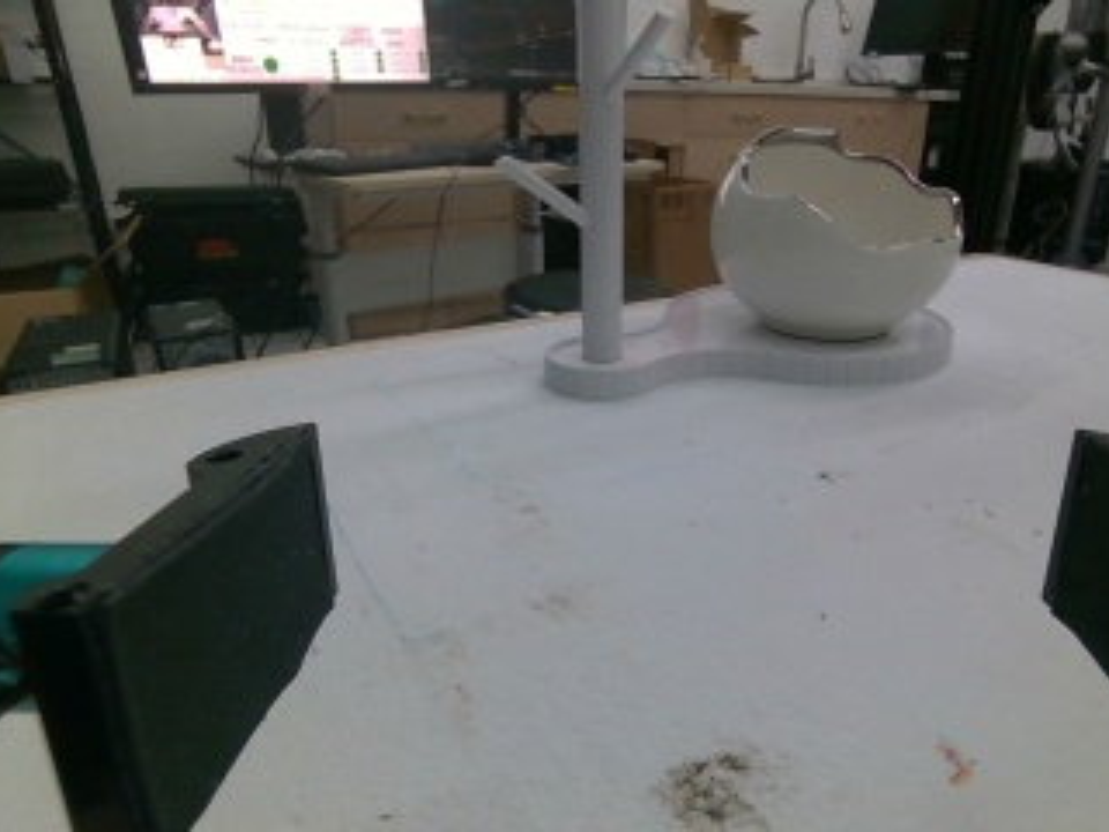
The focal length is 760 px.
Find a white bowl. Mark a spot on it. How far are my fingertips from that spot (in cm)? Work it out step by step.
Where the fingertips would meet: at (677, 465), depth ≈ 11.4 cm
White bowl: at (836, 234), depth ≈ 36.4 cm
Ahead = object depth - fingertip depth = 36.4 - 11.4 = 25.0 cm
Right of the fingertips ≈ 9.9 cm
Down from the fingertips ≈ -9.6 cm
Straight-line distance = √(ahead² + right² + down²) = √(25.0² + 9.9² + (-9.6)²) = 28.6 cm
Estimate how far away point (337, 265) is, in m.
1.75
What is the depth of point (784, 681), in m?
0.19
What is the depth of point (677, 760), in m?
0.17
